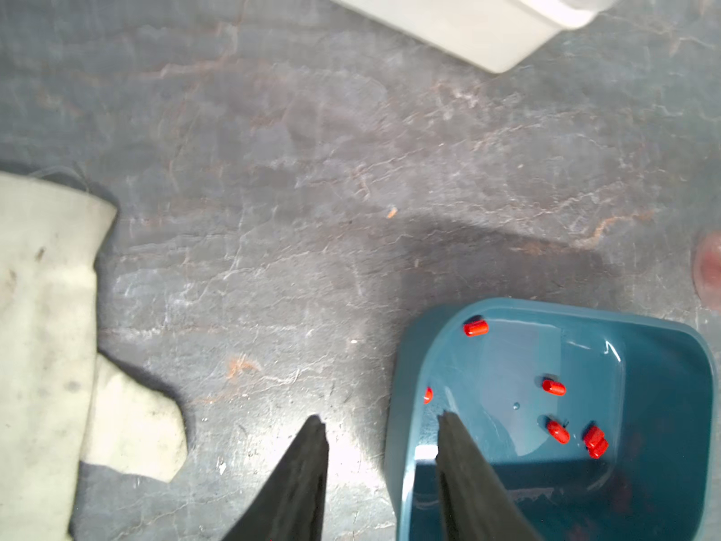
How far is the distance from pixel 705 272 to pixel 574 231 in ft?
0.59

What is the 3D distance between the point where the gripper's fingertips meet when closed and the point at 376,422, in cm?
13.2

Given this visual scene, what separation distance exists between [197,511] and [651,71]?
1.664 ft

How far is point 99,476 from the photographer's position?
18.0 cm

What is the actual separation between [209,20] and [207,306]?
16.4 centimetres

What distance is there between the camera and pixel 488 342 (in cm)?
23.4

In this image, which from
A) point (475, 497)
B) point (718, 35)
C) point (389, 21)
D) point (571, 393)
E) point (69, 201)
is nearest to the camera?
point (475, 497)

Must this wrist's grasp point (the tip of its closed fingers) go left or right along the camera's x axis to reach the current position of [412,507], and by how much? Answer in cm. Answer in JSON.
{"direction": "right", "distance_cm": 3.2}

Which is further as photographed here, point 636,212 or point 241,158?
point 636,212

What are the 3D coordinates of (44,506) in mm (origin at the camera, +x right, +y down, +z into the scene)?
(-160, 112, 166)

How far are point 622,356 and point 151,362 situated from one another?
36.7cm

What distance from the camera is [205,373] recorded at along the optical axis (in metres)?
0.19

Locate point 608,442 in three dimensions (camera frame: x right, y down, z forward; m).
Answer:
(0.223, 0.144, 0.262)

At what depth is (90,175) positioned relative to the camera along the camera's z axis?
0.17 meters

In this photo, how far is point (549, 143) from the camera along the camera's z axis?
9.77 inches

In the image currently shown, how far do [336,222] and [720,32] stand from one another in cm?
46.6

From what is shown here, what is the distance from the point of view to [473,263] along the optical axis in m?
0.23

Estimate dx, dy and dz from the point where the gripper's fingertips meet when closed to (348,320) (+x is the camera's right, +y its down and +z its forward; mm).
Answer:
(-13, -16, 115)

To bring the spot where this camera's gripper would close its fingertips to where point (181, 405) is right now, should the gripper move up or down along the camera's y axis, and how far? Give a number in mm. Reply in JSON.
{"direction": "down", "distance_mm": 28}

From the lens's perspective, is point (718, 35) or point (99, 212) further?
point (718, 35)

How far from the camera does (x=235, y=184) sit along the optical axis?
0.19m

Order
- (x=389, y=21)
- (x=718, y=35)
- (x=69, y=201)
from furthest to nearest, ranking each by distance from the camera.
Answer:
(x=718, y=35), (x=389, y=21), (x=69, y=201)

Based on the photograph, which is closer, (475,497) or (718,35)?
(475,497)

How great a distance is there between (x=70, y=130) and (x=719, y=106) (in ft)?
1.87

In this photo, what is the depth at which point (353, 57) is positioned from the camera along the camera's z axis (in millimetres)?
207

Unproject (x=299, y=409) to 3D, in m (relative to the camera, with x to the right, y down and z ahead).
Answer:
(-0.039, 0.086, 0.205)

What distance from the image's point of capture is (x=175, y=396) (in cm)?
18.8
